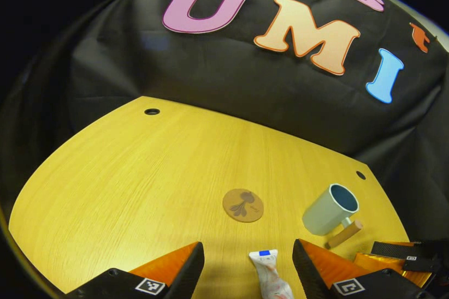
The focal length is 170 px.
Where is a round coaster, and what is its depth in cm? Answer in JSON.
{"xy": [242, 203], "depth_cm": 33.7}
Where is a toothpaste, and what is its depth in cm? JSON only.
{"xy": [276, 292], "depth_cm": 19.8}
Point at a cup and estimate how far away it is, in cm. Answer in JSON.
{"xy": [329, 213], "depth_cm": 28.8}
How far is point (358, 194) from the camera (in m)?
0.52
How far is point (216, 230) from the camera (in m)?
0.28
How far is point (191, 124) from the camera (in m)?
0.51
